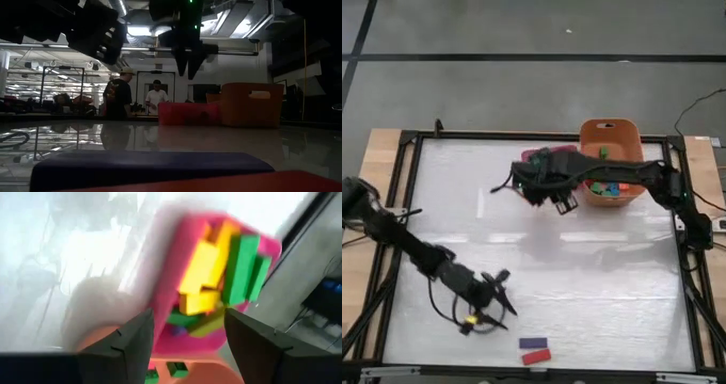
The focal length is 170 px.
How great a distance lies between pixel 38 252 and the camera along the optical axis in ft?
0.592

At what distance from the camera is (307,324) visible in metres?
2.323

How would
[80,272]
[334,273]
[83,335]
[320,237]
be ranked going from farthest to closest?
[334,273], [320,237], [83,335], [80,272]

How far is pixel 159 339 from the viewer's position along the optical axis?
246mm

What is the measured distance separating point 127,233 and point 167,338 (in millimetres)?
154

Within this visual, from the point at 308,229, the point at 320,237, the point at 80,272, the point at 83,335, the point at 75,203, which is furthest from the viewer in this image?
the point at 320,237

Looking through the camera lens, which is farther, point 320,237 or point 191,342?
point 320,237

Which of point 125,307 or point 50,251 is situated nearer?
point 50,251

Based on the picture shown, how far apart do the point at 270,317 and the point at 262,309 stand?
25.7 centimetres

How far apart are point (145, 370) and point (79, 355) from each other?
5.9 cm

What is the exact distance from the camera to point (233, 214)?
0.245 meters

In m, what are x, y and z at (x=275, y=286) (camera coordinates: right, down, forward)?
(1.050, -0.015, 1.720)

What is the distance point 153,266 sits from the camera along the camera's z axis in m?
0.238

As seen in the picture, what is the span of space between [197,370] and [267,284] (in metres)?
1.582

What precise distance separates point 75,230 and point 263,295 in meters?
1.859

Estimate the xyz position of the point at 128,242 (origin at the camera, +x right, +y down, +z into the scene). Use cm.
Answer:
(-5.0, -5.5, 21.1)

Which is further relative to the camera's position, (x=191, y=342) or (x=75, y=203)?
(x=191, y=342)

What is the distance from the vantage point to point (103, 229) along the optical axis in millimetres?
193

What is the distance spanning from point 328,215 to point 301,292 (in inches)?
33.42

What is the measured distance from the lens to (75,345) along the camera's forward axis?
0.834ft

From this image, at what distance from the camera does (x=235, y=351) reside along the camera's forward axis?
0.295 feet

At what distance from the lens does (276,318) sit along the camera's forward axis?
2055mm

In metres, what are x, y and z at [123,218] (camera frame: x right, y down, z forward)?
(-0.052, -0.079, 0.195)
